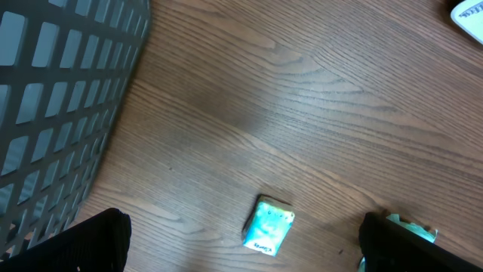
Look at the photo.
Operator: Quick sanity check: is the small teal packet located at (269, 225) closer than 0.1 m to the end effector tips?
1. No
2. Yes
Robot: 1
